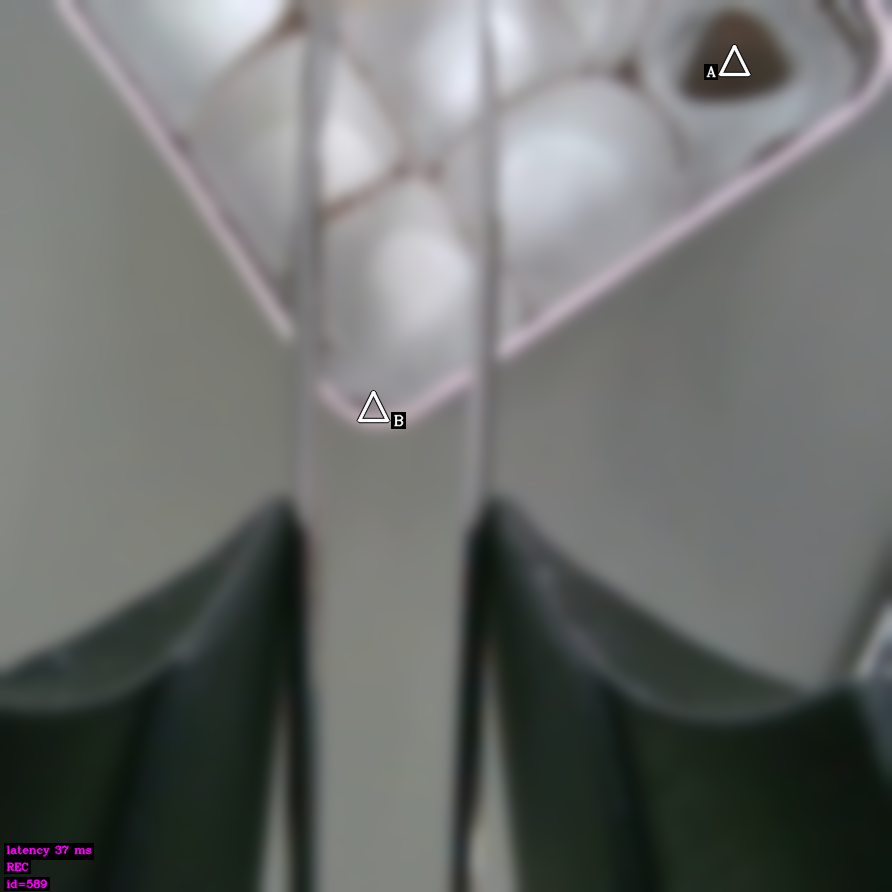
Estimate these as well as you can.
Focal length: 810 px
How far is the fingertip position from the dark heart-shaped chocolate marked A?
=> ~18.4 cm
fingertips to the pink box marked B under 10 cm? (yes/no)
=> Yes
